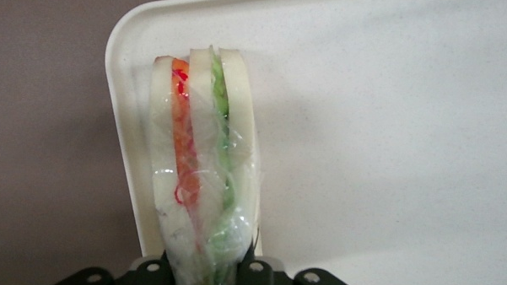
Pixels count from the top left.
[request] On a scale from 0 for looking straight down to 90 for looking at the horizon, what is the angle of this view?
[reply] 14 deg.
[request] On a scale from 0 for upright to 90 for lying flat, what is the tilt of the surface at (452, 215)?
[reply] 90 deg.
